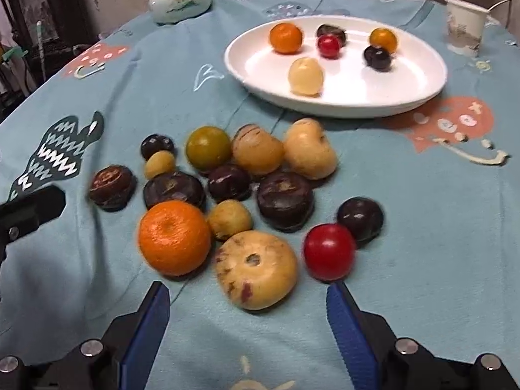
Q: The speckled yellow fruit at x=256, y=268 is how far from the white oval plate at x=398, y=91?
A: roughly 25.4 cm
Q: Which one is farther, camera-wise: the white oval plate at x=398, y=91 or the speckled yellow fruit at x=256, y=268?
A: the white oval plate
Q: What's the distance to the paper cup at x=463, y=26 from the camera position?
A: roughly 30.7 cm
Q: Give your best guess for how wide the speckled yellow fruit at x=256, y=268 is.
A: roughly 4.3 cm
